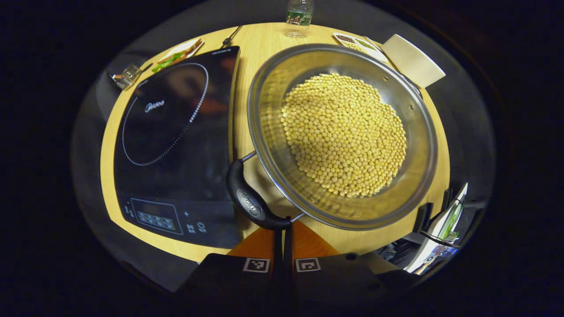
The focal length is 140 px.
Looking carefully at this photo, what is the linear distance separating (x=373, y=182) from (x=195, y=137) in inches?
9.00

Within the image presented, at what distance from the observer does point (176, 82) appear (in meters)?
0.13

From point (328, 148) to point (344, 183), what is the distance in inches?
2.13

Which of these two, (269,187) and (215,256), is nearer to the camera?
(215,256)

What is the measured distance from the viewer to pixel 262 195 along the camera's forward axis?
6.44 inches

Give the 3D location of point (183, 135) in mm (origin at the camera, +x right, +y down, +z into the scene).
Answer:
(-113, -33, 133)

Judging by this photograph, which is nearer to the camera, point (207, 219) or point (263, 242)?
point (263, 242)

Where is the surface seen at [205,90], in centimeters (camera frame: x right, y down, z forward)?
(-9.3, -9.8, 13.6)

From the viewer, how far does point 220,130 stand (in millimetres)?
136

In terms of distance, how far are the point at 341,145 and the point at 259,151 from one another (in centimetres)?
11.0

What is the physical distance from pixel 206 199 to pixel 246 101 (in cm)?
14.8

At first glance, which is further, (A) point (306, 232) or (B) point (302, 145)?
(B) point (302, 145)

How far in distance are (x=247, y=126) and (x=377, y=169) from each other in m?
0.18

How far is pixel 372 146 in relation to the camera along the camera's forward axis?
0.533 ft

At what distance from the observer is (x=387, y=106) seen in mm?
165

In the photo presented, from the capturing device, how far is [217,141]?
0.14 m

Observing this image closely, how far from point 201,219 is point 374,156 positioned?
23.5cm

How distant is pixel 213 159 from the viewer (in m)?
0.13

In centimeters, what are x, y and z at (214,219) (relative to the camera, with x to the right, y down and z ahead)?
(-7.3, 7.4, 13.0)

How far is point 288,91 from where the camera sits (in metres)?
0.16

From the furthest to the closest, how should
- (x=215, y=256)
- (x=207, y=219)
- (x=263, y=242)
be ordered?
(x=207, y=219), (x=263, y=242), (x=215, y=256)

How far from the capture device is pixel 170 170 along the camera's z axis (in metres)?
0.13

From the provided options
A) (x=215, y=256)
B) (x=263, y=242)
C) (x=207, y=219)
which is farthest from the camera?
(x=207, y=219)
